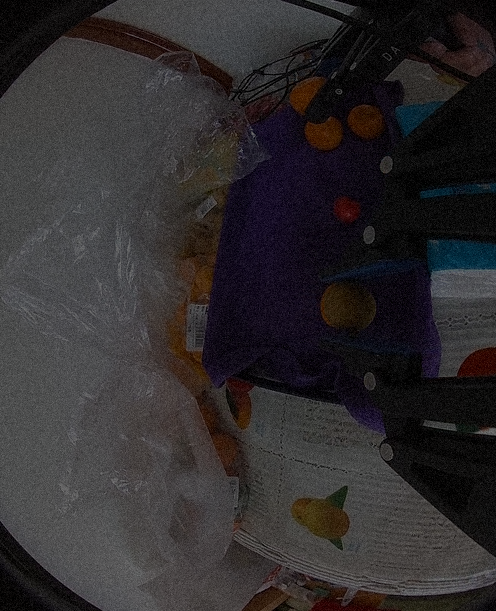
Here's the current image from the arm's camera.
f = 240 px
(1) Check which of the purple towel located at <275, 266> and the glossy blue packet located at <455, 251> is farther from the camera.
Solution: the purple towel
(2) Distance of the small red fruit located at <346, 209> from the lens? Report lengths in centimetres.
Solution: 17.4 cm
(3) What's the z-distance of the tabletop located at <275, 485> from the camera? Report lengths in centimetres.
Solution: 19.3 cm
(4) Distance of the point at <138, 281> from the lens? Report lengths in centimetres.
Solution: 12.0 cm
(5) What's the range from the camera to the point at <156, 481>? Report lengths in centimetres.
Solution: 13.7 cm
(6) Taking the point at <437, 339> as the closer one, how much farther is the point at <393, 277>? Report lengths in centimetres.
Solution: 4.5 cm
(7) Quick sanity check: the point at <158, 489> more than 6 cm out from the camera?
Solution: yes
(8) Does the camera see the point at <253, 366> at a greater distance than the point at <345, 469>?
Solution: yes
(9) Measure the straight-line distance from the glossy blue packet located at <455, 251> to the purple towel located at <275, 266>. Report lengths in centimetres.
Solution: 17.6 cm
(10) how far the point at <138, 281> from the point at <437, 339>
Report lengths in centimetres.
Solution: 18.1 cm
